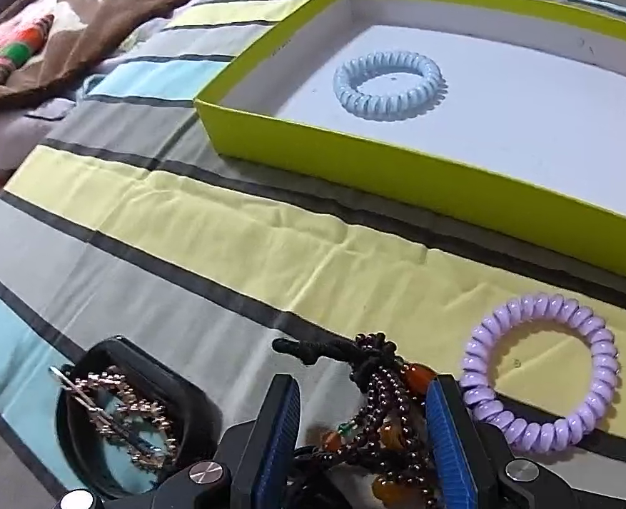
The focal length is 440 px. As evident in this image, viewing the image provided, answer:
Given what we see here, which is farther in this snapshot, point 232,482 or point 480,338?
point 480,338

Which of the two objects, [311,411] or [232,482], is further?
[311,411]

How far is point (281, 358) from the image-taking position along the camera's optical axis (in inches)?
5.77

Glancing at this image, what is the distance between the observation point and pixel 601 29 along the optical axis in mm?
184

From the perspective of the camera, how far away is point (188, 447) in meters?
0.123

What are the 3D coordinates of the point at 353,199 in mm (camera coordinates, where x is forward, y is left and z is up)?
(179, -16, 23)

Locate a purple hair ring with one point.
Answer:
[539,364]

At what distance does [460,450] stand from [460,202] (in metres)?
0.095

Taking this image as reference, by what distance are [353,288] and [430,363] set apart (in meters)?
0.039

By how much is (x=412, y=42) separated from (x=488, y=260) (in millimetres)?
160

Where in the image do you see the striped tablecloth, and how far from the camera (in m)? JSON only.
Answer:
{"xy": [233, 228], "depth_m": 0.185}

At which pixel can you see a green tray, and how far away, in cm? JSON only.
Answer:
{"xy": [507, 185], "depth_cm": 12.9}

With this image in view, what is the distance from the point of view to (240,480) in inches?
2.98

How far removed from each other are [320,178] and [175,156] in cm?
8.8

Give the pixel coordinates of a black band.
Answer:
(127, 422)

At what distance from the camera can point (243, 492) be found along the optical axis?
73 millimetres

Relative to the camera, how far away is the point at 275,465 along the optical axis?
8.5 cm

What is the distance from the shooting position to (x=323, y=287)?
15.9cm

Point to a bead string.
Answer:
(391, 412)

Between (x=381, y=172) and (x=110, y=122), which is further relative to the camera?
(x=110, y=122)

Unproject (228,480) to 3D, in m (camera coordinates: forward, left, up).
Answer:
(0.075, 0.017, -0.043)

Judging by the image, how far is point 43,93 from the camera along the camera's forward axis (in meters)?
0.485
